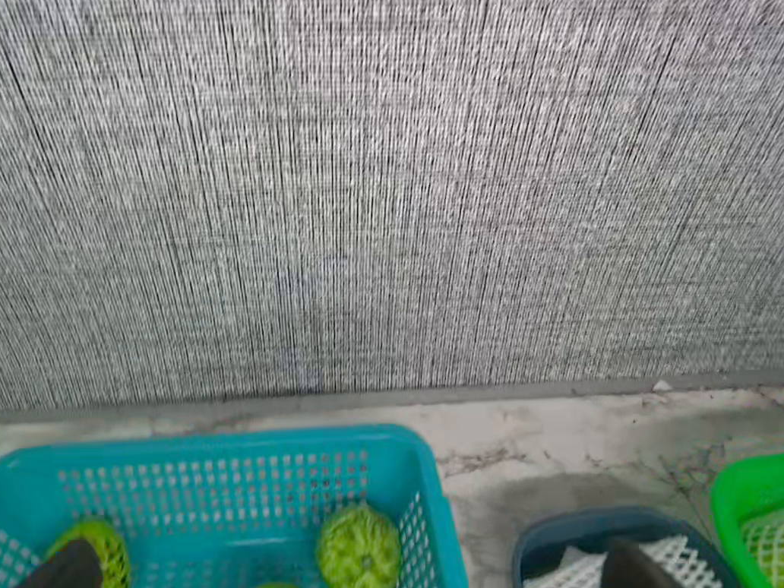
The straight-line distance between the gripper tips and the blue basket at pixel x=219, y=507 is 375 millimetres.
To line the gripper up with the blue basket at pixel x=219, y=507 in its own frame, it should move 101 millimetres left and 271 millimetres down.
